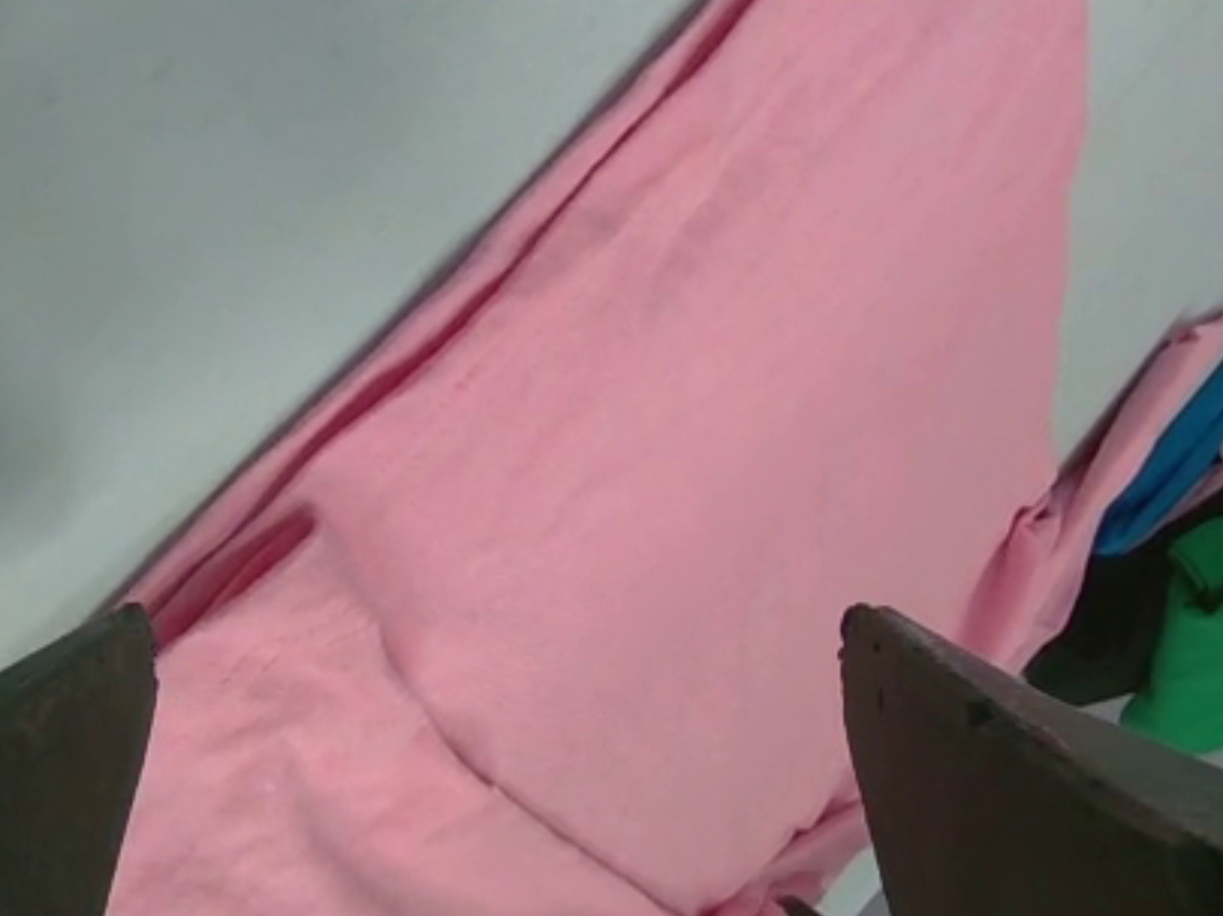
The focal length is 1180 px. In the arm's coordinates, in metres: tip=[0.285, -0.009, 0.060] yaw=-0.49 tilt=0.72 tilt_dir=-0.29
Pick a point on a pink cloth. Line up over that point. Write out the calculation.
Pink cloth: at (498, 763)
Where the gripper would land: (267, 434)
Gap right in the picture ≈ 0.046 m
Gap up in the picture ≈ -0.135 m
Picture right, in the arm's axes = (cos(yaw), sin(yaw)) = (cos(-0.49), sin(-0.49)) = (0.882, -0.471)
Picture up, in the arm's axes = (-sin(yaw), cos(yaw)) = (0.471, 0.882)
Move = gap right × picture right + gap up × picture up = 0.046 × (0.882, -0.471) + (-0.135) × (0.471, 0.882) = (-0.023, -0.141) m
Goal = tip + move = (0.285, -0.009) + (-0.023, -0.141) = (0.262, -0.150) m
Distance to move = √((-0.023)² + (-0.141)²) = 0.143 m
Lined up before the move (within 0.02 m)? 0.143 ≥ 0.02, so no
